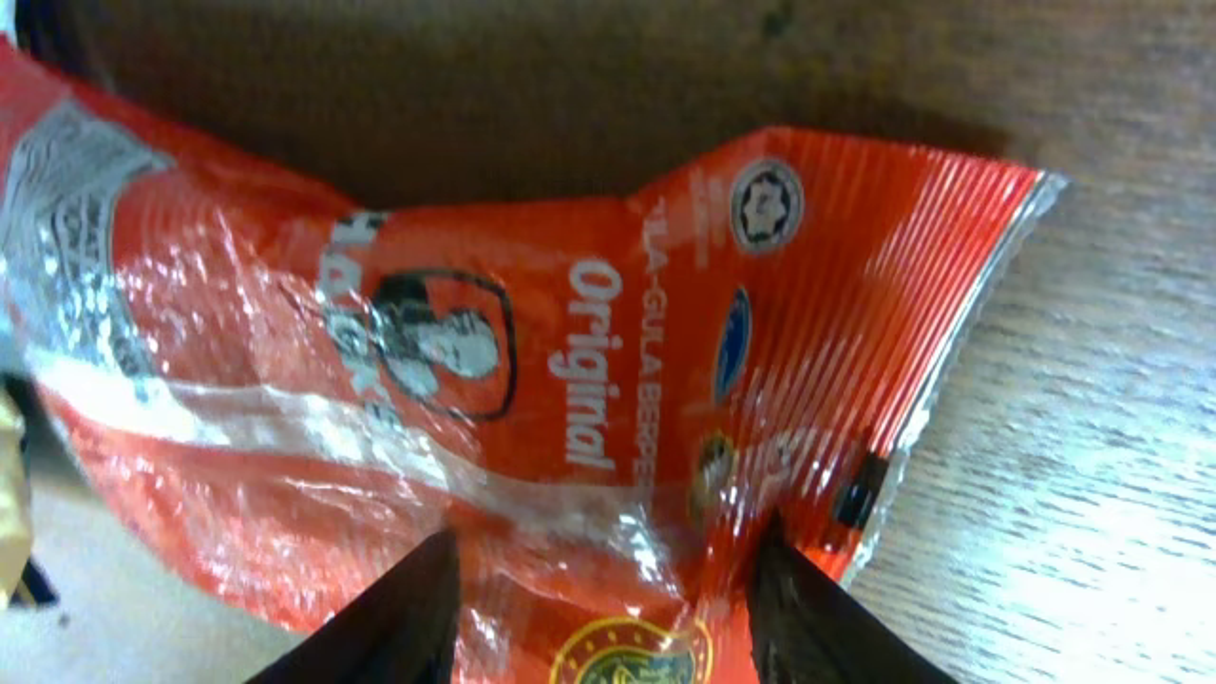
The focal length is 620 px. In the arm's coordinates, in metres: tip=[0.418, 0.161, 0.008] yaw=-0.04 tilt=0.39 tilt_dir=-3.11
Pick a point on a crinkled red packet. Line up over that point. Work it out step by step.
Crinkled red packet: at (584, 379)
Going straight down, the gripper lands at: (601, 566)
Gap right in the image: about 0.001 m
Gap up in the image: about 0.039 m
Image right, in the arm's axes = (cos(yaw), sin(yaw)) = (cos(-0.04), sin(-0.04)) = (0.999, -0.040)
Image up, in the arm's axes = (-sin(yaw), cos(yaw)) = (0.040, 0.999)
Move = gap right * image right + gap up * image up = 0.001 * (0.999, -0.040) + 0.039 * (0.040, 0.999) = (0.003, 0.039) m
Target = tip + move = (0.418, 0.161) + (0.003, 0.039) = (0.421, 0.200) m
Length of the move = sqrt(0.003^2 + 0.039^2) = 0.039 m
Lined up before moving (within 0.02 m)? 0.039 >= 0.02, so no
